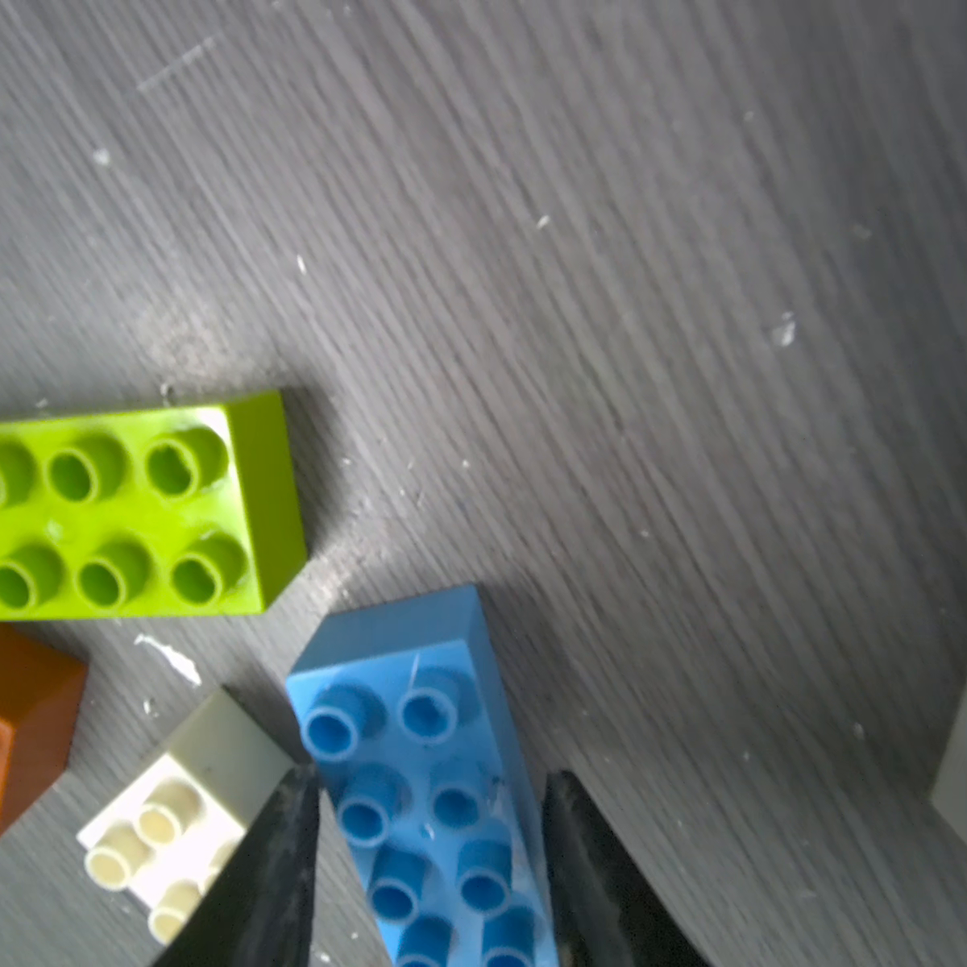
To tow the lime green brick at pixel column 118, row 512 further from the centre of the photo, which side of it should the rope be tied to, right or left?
left

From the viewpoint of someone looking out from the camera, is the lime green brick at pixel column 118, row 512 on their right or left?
left

